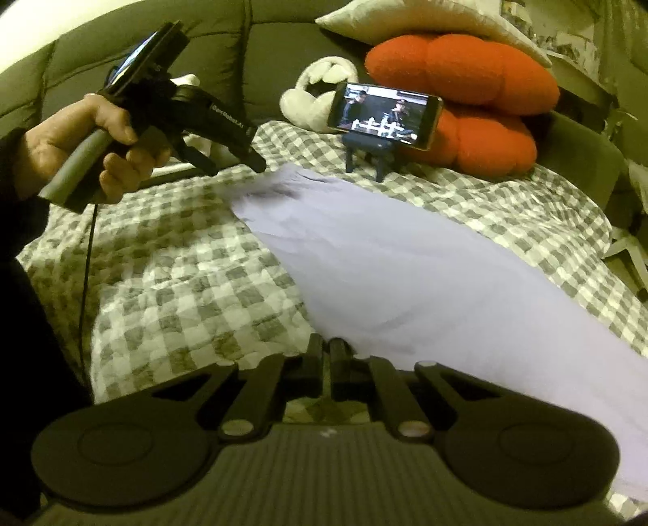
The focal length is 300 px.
**From the camera's point of view, which is nearer: the grey-checked bed quilt at column 169, row 259 or the propped phone at column 383, row 111?**
The grey-checked bed quilt

**From the camera's point of view, which is nearer: point column 177, row 502 or point column 444, row 283?**
Point column 177, row 502

**From the camera's point of view, which is nearer: the pale lilac cloth garment at column 425, row 275 or point column 157, row 180?**
The pale lilac cloth garment at column 425, row 275

